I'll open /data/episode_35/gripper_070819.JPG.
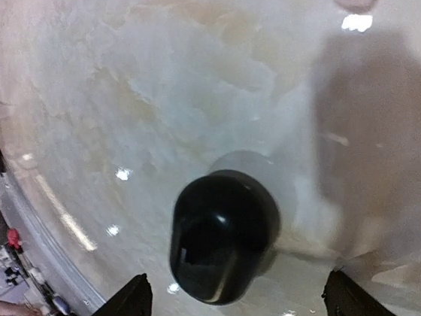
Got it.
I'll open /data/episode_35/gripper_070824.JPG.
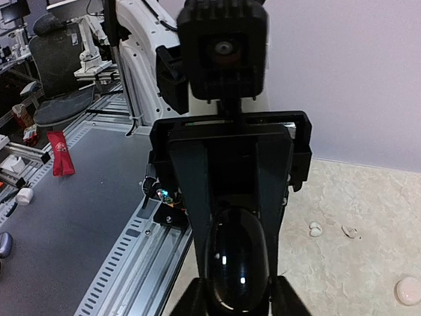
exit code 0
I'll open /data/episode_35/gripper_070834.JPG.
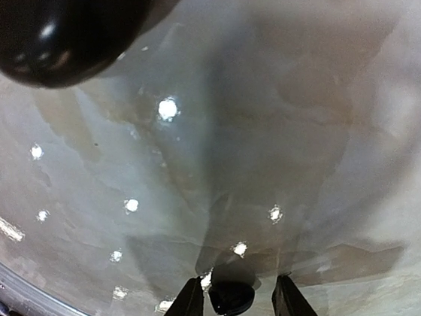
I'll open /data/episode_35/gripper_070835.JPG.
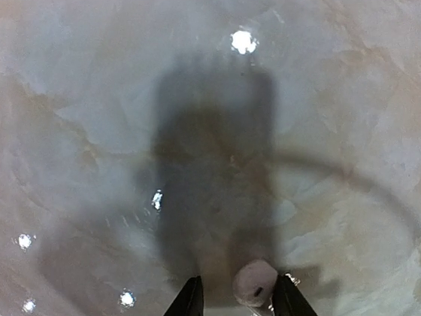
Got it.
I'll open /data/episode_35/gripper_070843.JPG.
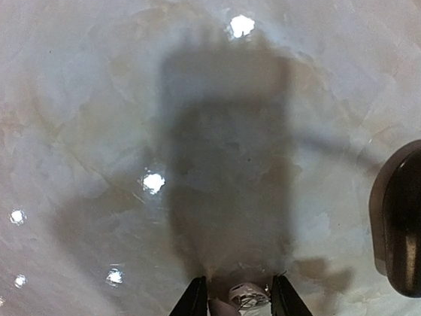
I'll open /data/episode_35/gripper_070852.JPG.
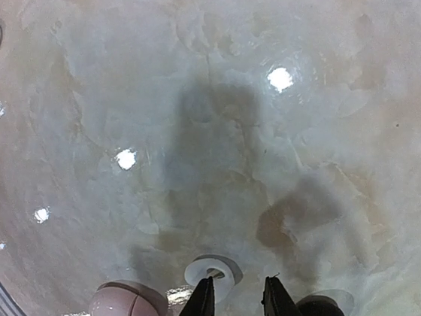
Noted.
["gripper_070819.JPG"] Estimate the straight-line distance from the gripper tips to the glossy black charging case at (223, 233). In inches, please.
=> 1.2
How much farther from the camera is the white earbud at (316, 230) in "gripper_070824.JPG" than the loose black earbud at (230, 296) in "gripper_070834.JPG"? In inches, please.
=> 13.1
